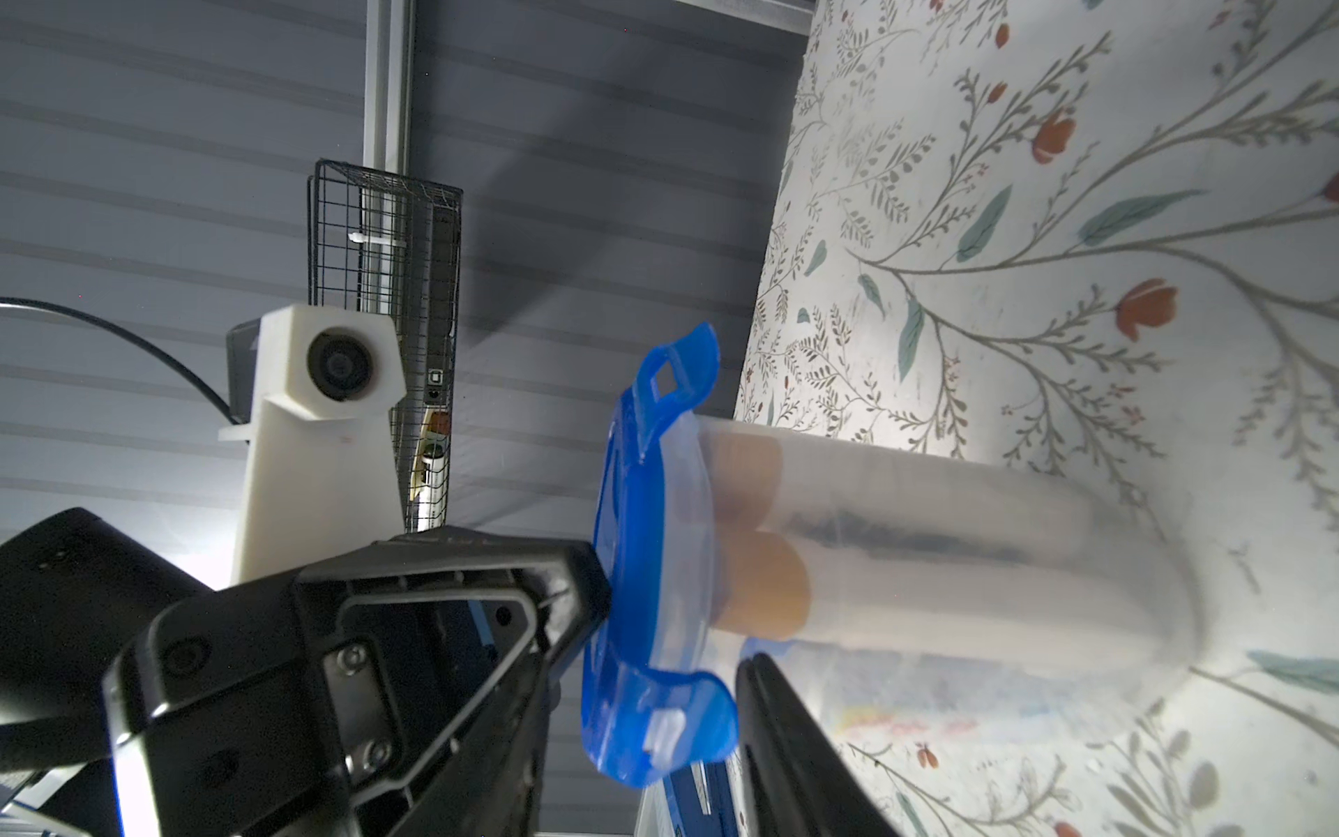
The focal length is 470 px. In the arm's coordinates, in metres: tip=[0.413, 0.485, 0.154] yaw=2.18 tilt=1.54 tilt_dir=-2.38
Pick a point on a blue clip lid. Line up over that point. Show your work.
Blue clip lid: pixel (630, 552)
Going straight down, the gripper lands at: (832, 701)
Error right in the image ~ 0.018 m (measured in the arm's xy plane; from this camera angle, the point appears left of the landing spot)
Error up in the image ~ 0.014 m
Image right, in the arm's axes = (cos(yaw), sin(yaw)) = (cos(2.18), sin(2.18)) = (-0.572, 0.820)
Image up, in the arm's axes = (-sin(yaw), cos(yaw)) = (-0.820, -0.572)
Move = error right * image right + error up * image up = 0.018 * (-0.572, 0.820) + 0.014 * (-0.820, -0.572) = (-0.022, 0.007) m
Goal = tip + move = (0.413, 0.485) + (-0.022, 0.007) = (0.391, 0.492) m
Distance to move = sqrt((-0.022)**2 + 0.007**2) = 0.023 m
Lined up before moving (within 0.02 m)? 0.023 >= 0.02, so no
